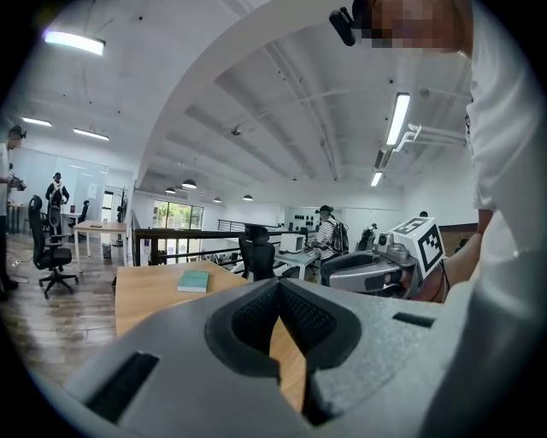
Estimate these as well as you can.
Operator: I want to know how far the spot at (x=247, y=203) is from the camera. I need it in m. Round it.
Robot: 6.4
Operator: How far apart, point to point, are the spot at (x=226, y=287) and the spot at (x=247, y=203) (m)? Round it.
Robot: 5.9
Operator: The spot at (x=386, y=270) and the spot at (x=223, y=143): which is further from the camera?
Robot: spot at (x=223, y=143)
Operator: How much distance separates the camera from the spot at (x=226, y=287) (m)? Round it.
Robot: 0.7
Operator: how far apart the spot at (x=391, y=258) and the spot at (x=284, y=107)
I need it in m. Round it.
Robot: 3.2
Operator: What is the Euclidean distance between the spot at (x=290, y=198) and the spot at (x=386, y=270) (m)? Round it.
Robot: 6.0
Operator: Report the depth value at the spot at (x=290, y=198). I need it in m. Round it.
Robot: 6.0
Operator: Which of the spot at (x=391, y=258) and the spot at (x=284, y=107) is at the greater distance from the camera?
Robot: spot at (x=284, y=107)
